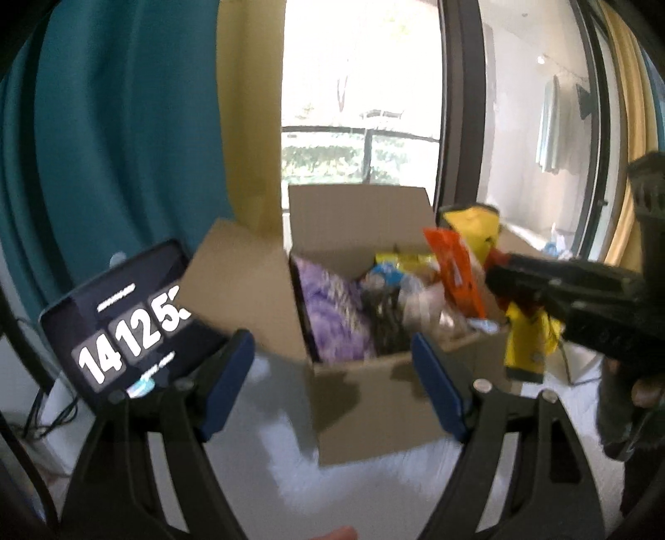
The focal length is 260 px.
Query: Can you tell how far point (147, 185) is from the camera?
(a) 5.2 inches (b) 2.8 inches (c) 9.7 inches (d) 18.1 inches
Result: c
Query: Next: point (242, 272) or point (192, 242), which is closer to the camera?
(a) point (242, 272) (b) point (192, 242)
Result: a
Query: Looking at this photo, what's the depth of point (170, 280)?
(a) 2.7 inches (b) 5.6 inches (c) 11.8 inches (d) 24.8 inches
Result: c
Query: Need to know if point (208, 323) is further from the camera than point (256, 205).
(a) No (b) Yes
Result: a
Query: what depth is point (376, 421) at
(a) 1.9 inches (b) 7.9 inches (c) 16.2 inches (d) 3.9 inches
Result: b
